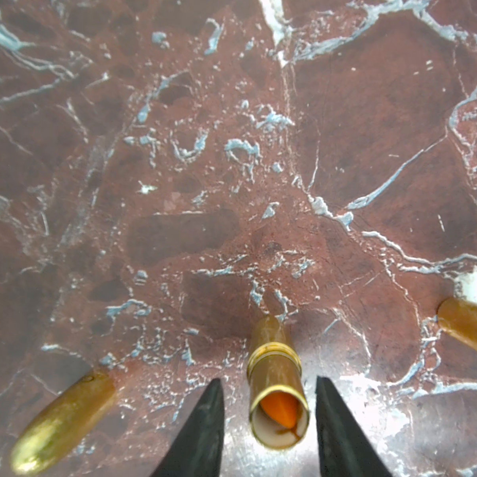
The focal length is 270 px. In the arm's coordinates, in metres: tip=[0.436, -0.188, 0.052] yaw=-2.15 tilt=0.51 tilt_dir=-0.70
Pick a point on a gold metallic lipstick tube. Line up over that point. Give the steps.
Gold metallic lipstick tube: at (279, 411)
Spot straight below the gripper: (269, 388)
Offset right in the image ≈ 0.001 m
Offset up in the image ≈ 0.004 m
Image right, in the arm's axes = (cos(yaw), sin(yaw)) = (cos(-2.15), sin(-2.15)) = (-0.547, -0.837)
Image up, in the arm's axes = (-sin(yaw), cos(yaw)) = (0.837, -0.547)
Move = offset right × image right + offset up × image up = 0.001 × (-0.547, -0.837) + 0.004 × (0.837, -0.547) = (0.003, -0.003) m
Goal = tip + move = (0.436, -0.188) + (0.003, -0.003) = (0.439, -0.191) m
Distance to move = √(0.003² + (-0.003)²) = 0.004 m
Lined up already (within 0.02 m)? 0.004 < 0.02, so yes
